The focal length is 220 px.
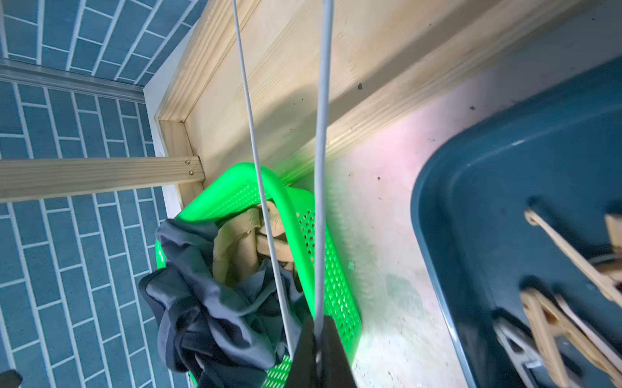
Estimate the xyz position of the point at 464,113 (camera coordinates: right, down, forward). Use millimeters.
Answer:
(123, -67, 179)

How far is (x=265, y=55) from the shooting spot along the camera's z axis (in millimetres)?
300

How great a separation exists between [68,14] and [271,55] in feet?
1.253

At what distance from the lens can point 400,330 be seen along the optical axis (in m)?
0.239

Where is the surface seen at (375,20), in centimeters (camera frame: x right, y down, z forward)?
(5.9, -16.0, 20.8)

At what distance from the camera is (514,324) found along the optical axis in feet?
0.581

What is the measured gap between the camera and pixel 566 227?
0.151 meters

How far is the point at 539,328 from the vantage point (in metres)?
0.157

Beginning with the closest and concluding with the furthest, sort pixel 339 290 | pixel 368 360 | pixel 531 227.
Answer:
pixel 531 227 < pixel 339 290 < pixel 368 360

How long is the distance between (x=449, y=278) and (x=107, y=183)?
0.452 m

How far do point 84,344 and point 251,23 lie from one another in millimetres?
736

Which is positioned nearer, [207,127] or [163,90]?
[207,127]

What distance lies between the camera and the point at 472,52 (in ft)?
0.459

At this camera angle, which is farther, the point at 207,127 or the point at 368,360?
the point at 207,127

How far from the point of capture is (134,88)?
0.606 meters

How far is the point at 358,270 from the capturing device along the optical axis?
26.0 cm

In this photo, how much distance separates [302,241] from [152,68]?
625mm
